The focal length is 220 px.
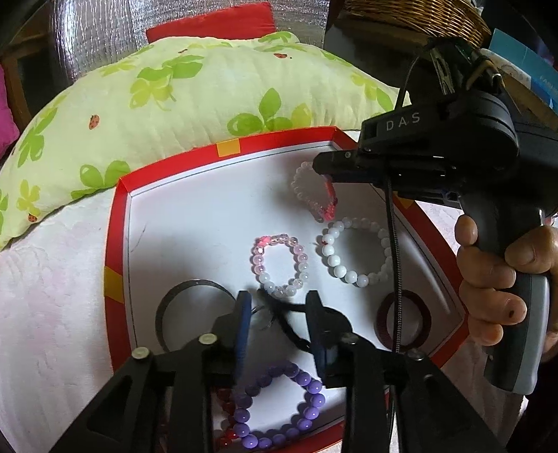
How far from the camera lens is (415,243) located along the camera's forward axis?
0.612 feet

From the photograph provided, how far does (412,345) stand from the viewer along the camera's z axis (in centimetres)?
12.5

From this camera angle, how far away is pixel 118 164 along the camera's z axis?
205 millimetres

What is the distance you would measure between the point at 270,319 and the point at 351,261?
0.077 meters

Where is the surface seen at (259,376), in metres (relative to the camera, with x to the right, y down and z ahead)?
(-0.012, 0.092, 0.114)

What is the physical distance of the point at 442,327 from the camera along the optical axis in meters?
0.135

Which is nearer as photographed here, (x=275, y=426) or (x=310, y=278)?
(x=275, y=426)

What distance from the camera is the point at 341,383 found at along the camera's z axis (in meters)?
0.064

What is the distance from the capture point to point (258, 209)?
19.7 centimetres

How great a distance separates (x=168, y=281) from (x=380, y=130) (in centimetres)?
17.2

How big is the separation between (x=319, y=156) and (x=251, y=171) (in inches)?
3.23

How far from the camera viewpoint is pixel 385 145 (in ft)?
0.333

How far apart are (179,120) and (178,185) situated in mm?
80

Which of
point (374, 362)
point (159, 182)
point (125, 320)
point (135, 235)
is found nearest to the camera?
point (374, 362)

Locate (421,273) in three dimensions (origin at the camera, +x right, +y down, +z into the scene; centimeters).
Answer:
(12.7, 4.0, 16.6)

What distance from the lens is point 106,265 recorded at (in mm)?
127

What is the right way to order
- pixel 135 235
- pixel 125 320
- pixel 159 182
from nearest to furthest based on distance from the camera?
pixel 125 320 < pixel 135 235 < pixel 159 182

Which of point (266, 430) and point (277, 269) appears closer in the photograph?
point (266, 430)

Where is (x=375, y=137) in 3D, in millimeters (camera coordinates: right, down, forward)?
(51, -48, 104)

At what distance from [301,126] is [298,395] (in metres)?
0.297

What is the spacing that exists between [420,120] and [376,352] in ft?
0.326

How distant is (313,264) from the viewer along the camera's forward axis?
166mm

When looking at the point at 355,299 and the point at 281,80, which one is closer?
the point at 355,299
